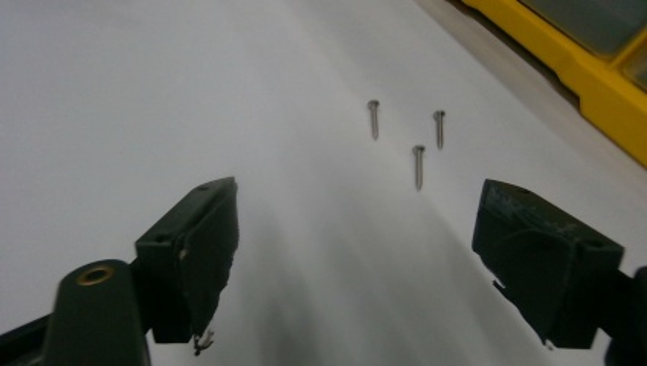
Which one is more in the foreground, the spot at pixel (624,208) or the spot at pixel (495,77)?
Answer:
The spot at pixel (624,208).
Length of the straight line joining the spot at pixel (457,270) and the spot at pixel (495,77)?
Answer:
Roughly 14.7cm.
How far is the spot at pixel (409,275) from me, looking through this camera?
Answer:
Roughly 13.7cm.
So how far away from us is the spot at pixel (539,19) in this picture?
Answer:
Roughly 22.2cm.
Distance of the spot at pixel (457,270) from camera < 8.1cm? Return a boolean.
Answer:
False
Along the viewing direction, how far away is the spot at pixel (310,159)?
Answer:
Roughly 16.4cm.
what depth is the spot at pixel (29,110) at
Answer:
Roughly 15.9cm.
